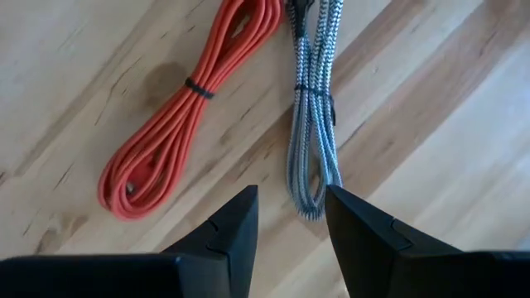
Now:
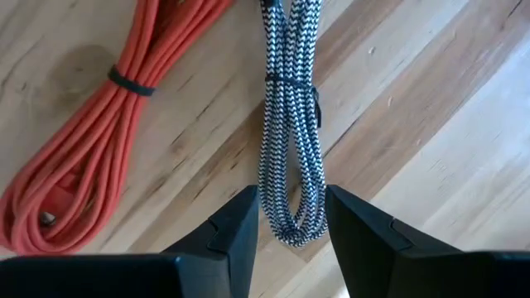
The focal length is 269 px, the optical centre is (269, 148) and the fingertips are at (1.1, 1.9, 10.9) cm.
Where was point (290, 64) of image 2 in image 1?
[313, 78]
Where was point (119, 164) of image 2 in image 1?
[184, 150]
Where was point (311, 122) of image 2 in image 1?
[328, 122]
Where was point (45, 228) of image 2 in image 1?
[129, 195]
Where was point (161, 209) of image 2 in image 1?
[210, 186]
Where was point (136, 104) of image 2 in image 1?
[201, 105]
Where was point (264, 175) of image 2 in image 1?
[290, 163]
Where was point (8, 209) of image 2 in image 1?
[108, 178]
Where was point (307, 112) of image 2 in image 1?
[325, 114]
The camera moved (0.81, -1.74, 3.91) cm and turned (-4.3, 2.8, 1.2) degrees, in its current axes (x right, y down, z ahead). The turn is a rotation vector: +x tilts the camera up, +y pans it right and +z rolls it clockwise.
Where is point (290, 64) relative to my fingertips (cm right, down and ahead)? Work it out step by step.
Match in image 1: (313, 78)
Lens distortion: small
Without the rotation = (313, 78) rotated by (4.3, -2.8, -1.2) degrees = (299, 56)
Disparity in x = 299 - 290 = 9 px, too small to triangulate
Depth: about 11.5 cm
Right of the camera = (x - centre x) * depth / focal length = (290 - 269) * 11.5 / 269 = 0.9 cm
Down from the camera = (y - centre y) * depth / focal length = (64 - 148) * 11.5 / 269 = -3.6 cm
From the fingertips = (right, down, depth) - fingertips = (0.9, -3.6, 11.5) - (1.1, 1.9, 10.9) = (-0.2, -5.5, 0.6) cm
Would the fingertips close on that exact spot? no
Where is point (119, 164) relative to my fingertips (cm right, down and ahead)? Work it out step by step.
Match in image 1: (184, 150)
Lens distortion: small
Without the rotation = (184, 150) rotated by (4.3, -2.8, -1.2) degrees = (169, 132)
Disparity in x = 169 - 119 = 50 px
Pixels from centre = 169 - 269 = -100 px
Depth = (focal length * move right - pixels from centre * move ahead) / disparity = (269 * 0.81 - (-100) * 3.91) / 50 = (217.89 - (-391)) / 50 = 608.89 / 50 = 12.2 cm
Right of the camera = (x - centre x) * depth / focal length = (119 - 269) * 12.2 / 269 = -6.8 cm
Down from the camera = (y - centre y) * depth / focal length = (164 - 148) * 12.2 / 269 = 0.7 cm
From the fingertips = (right, down, depth) - fingertips = (-6.8, 0.7, 12.2) - (1.1, 1.9, 10.9) = (-7.9, -1.2, 1.3) cm
Would the fingertips close on that exact spot? no
